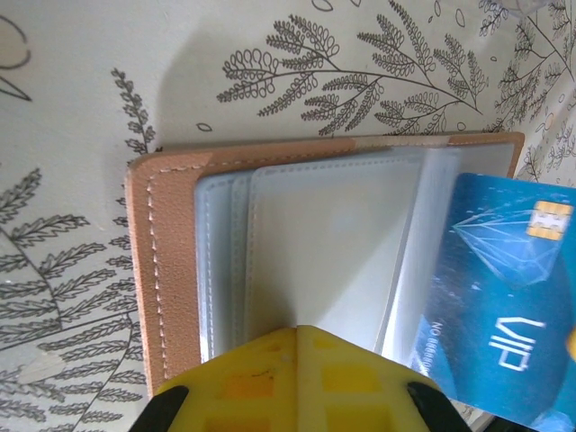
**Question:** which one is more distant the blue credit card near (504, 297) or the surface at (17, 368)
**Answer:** blue credit card near (504, 297)

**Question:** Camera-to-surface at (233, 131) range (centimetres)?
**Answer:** 7.6

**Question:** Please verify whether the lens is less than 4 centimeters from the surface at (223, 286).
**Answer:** No.

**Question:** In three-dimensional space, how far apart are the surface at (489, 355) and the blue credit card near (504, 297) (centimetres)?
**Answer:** 2.1

